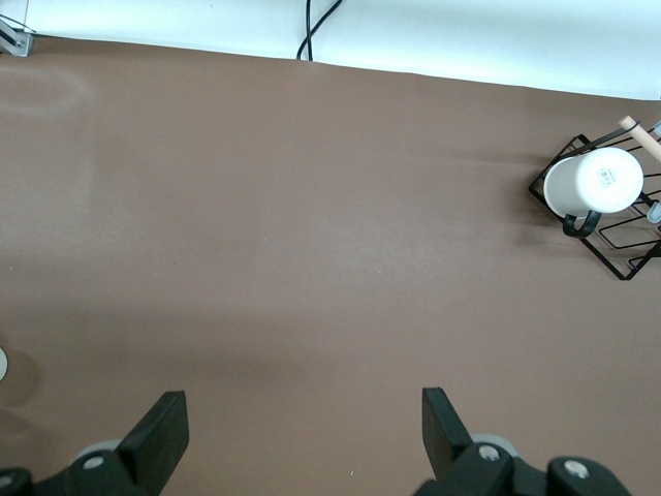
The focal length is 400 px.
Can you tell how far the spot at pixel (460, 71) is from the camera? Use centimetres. 67.3 centimetres
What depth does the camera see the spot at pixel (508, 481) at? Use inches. 3.8 inches
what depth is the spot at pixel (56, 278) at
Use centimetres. 63.0 centimetres
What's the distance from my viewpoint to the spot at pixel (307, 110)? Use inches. 25.9 inches
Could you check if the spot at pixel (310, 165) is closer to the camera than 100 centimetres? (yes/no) yes
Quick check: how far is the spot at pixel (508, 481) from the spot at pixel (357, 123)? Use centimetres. 62.3 centimetres
